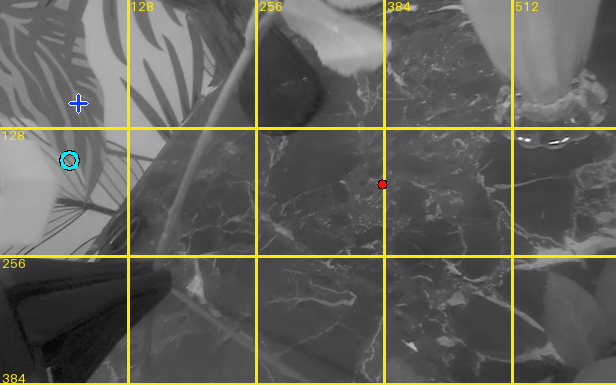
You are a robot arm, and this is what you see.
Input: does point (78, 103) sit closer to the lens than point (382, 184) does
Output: No.
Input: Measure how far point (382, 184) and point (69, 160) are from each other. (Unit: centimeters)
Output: 46.7
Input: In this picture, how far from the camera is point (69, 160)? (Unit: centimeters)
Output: 66.1
